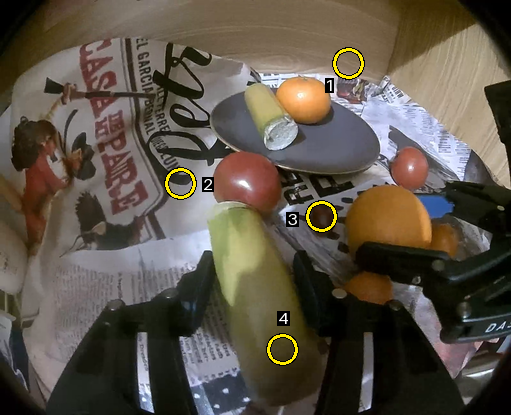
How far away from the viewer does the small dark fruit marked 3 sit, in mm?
132
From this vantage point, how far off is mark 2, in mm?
161
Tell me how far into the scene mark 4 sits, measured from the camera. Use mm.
62
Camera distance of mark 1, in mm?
297
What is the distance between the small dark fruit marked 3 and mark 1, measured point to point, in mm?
379
